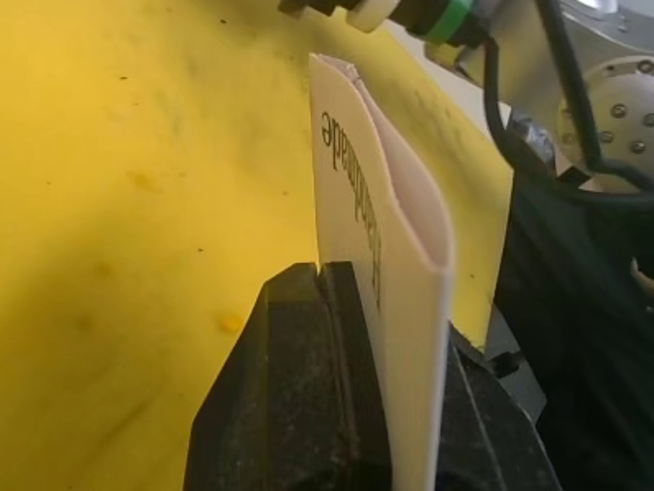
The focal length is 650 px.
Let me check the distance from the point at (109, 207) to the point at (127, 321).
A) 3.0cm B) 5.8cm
A) 3.0cm
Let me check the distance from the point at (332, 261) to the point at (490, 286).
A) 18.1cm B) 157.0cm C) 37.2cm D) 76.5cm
A) 18.1cm
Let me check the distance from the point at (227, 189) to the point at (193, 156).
1.4cm
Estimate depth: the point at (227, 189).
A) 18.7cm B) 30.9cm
A) 18.7cm
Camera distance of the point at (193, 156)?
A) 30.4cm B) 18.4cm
B) 18.4cm
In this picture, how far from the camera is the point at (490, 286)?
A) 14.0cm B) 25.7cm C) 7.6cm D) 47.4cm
B) 25.7cm
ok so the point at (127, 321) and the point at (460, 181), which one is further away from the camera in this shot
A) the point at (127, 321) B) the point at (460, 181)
B) the point at (460, 181)
